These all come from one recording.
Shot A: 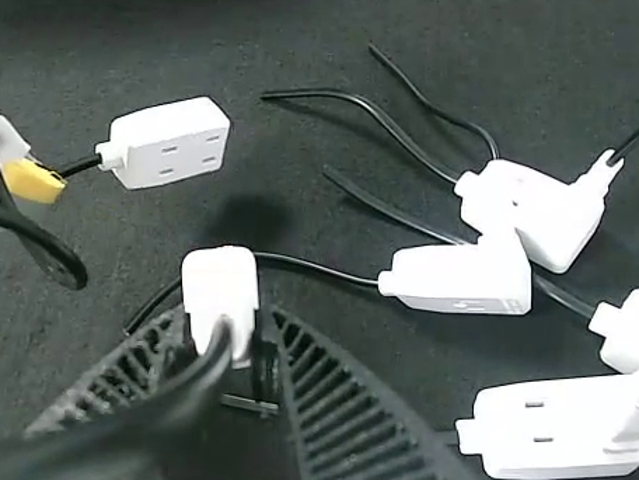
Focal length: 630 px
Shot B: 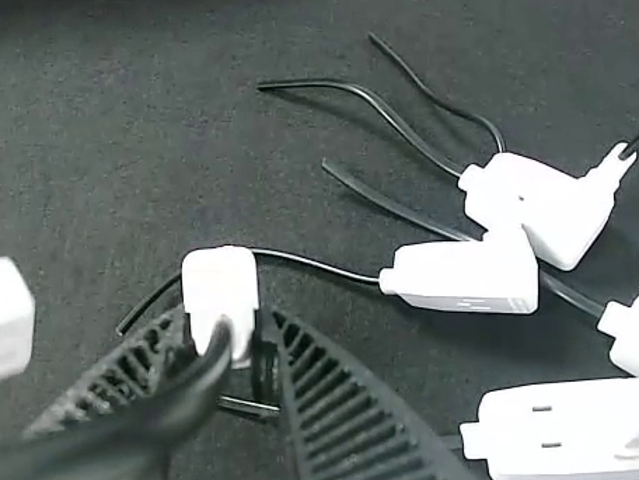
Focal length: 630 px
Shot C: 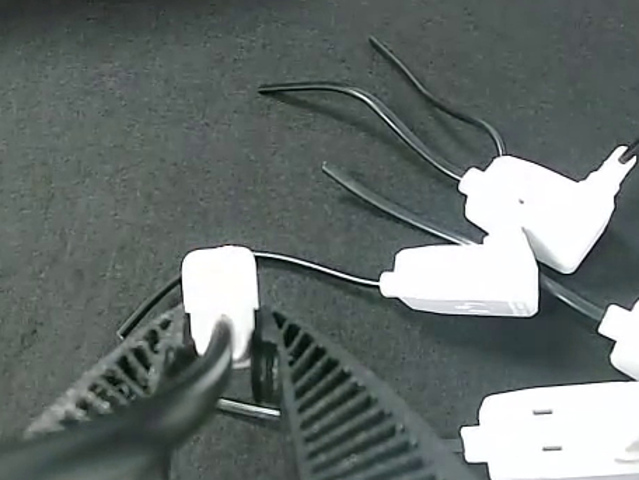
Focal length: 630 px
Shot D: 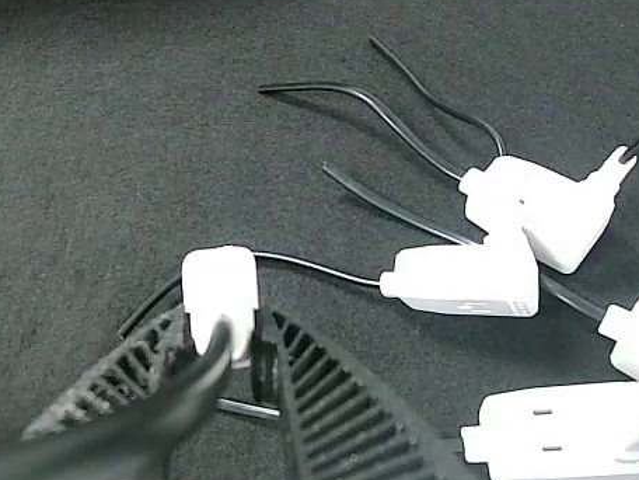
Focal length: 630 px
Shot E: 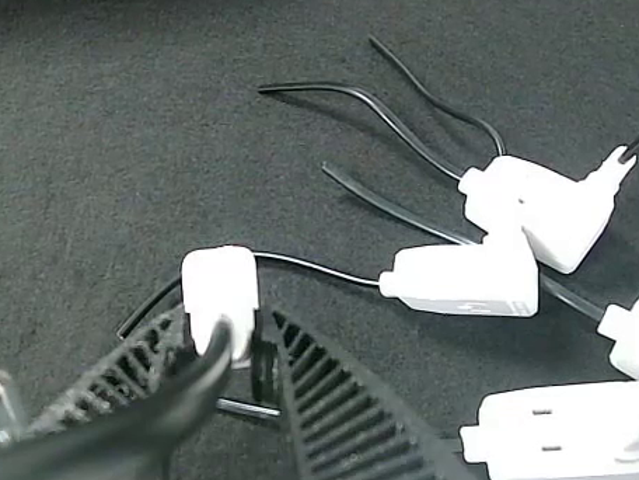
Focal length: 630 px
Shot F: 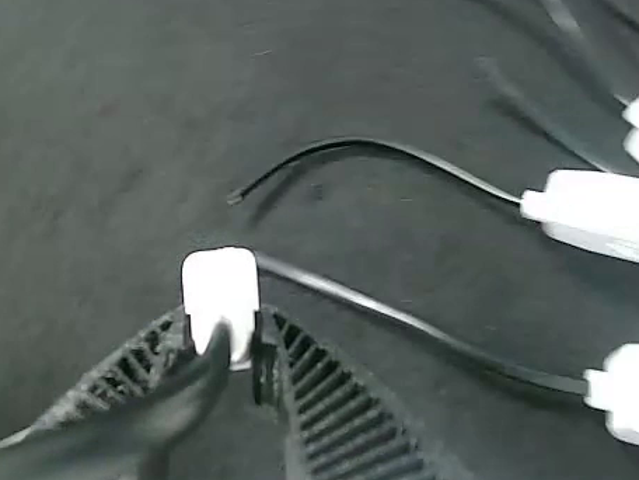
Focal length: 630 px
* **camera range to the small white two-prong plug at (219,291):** 13.3 cm
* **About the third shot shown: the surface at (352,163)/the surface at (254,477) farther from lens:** The surface at (352,163)
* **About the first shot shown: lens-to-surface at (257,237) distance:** 30.0 cm
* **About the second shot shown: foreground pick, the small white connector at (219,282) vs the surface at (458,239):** The small white connector at (219,282)
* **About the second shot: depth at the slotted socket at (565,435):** 20.5 cm
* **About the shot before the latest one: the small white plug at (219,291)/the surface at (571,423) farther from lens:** The surface at (571,423)
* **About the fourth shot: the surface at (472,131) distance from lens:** 29.9 cm
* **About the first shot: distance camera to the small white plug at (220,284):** 13.4 cm
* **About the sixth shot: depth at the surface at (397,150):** 26.6 cm
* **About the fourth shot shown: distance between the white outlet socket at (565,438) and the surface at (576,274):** 7.3 cm
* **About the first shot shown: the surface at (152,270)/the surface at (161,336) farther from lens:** The surface at (152,270)
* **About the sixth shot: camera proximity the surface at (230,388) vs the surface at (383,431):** The surface at (383,431)
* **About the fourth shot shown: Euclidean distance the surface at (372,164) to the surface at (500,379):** 11.3 cm
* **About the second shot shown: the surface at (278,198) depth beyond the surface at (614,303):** 6.8 cm
